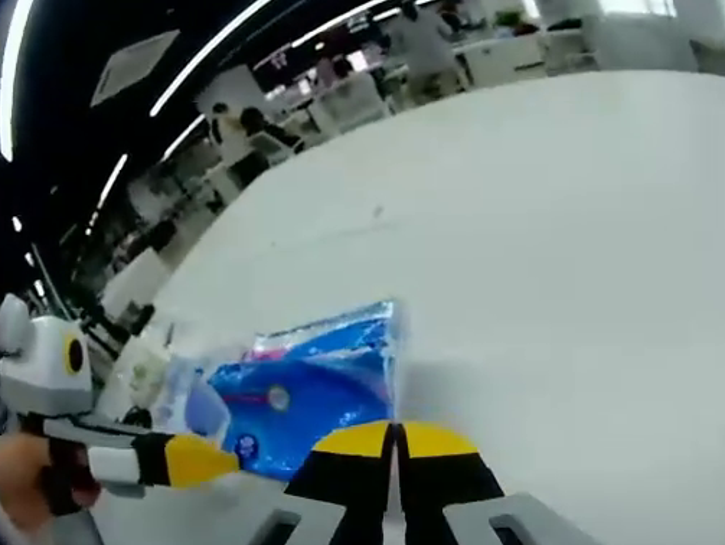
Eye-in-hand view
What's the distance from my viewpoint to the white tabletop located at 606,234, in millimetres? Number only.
196
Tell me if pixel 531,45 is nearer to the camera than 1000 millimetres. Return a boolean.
false
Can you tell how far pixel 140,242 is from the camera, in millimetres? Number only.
3977
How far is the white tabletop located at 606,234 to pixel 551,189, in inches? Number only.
4
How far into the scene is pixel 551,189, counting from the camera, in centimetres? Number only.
27
